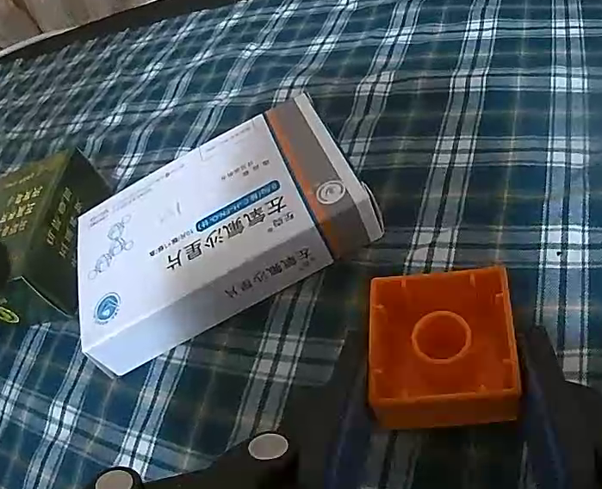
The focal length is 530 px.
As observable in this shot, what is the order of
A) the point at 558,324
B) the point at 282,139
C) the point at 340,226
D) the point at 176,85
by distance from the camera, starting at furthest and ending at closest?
the point at 176,85 > the point at 282,139 > the point at 340,226 > the point at 558,324

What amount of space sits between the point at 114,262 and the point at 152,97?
133 millimetres

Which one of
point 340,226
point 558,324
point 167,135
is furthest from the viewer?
point 167,135

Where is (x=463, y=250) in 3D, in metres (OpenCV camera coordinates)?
(0.046, 0.002, 0.147)

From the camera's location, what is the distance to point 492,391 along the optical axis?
0.097 meters

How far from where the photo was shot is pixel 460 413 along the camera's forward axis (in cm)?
10.3

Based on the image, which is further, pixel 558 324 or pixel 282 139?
pixel 282 139

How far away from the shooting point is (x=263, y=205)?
15.9 centimetres

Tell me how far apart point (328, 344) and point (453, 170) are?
0.229 feet

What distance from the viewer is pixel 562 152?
0.502 feet

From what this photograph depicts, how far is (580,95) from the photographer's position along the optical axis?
165mm

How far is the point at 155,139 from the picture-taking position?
0.792 feet

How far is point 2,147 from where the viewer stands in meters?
0.327

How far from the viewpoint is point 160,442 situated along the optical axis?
0.148 meters

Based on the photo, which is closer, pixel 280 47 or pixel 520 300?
pixel 520 300

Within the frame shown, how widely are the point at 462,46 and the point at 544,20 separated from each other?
0.040 m

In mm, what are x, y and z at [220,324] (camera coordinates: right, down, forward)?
(-26, 25, 165)

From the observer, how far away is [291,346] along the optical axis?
151 millimetres

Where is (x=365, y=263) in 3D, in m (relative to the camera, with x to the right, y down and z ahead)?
(0.019, 0.006, 0.158)

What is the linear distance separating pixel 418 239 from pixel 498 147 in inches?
1.72

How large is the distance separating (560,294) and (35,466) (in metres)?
0.179

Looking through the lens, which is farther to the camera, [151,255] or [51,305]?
[51,305]

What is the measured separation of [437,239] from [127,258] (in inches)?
3.90
